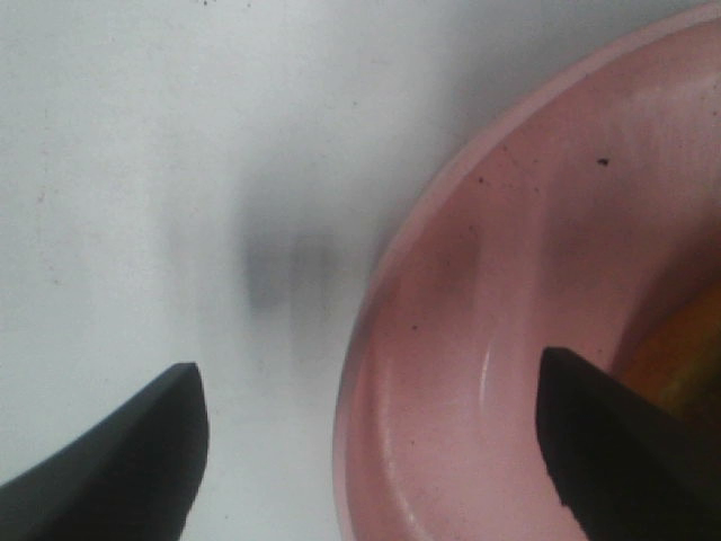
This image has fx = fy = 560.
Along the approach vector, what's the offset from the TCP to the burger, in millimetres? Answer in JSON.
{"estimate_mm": 24}
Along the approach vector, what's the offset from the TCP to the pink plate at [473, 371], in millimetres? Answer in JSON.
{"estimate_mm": 35}
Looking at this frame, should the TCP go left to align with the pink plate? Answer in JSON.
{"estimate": false}
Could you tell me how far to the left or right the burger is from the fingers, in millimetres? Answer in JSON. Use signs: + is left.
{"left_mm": -84}
